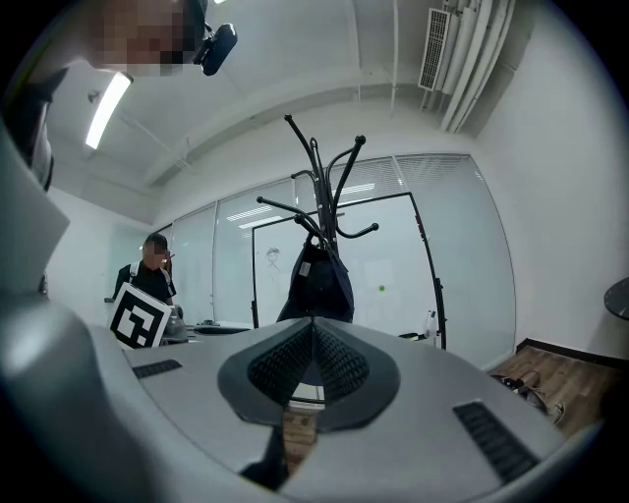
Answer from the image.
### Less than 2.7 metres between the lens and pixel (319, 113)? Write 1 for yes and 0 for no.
1

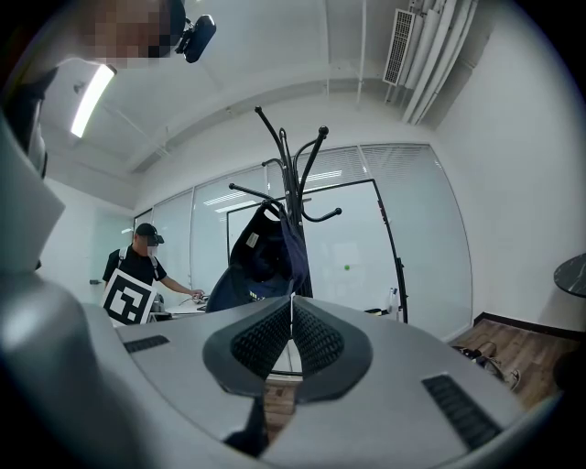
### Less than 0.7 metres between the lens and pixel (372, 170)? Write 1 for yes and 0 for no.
0

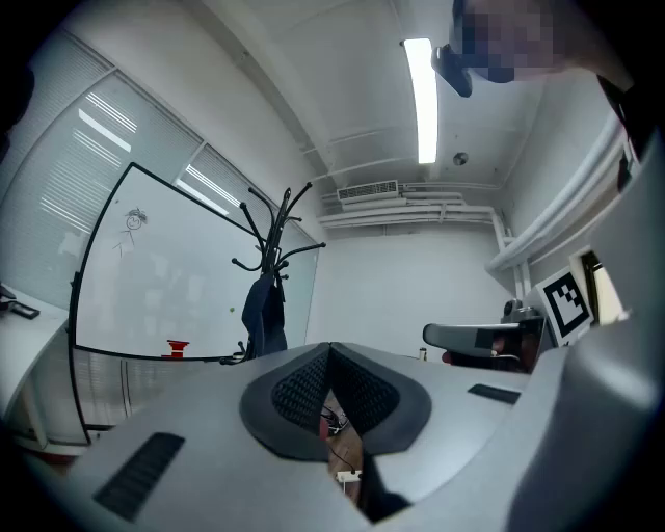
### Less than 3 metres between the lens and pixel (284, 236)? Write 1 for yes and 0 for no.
1

